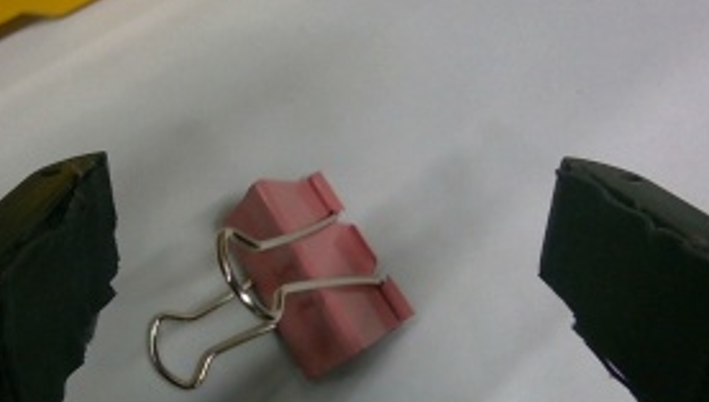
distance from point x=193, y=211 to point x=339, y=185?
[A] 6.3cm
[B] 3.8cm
[B]
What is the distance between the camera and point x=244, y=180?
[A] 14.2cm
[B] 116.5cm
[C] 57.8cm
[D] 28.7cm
[A]
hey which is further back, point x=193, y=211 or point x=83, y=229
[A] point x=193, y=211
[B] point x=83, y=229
[A]
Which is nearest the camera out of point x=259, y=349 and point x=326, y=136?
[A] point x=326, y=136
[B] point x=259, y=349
[B]
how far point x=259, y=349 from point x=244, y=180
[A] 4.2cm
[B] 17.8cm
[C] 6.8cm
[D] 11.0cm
[A]
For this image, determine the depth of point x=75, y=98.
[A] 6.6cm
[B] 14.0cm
[B]
